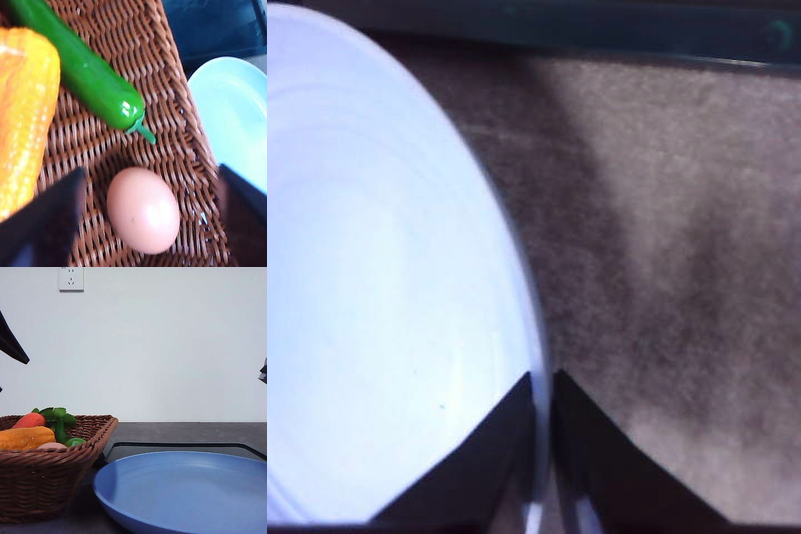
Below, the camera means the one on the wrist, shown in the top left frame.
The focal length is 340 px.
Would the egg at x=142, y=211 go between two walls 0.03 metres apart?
no
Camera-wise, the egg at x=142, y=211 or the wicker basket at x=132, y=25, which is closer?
egg
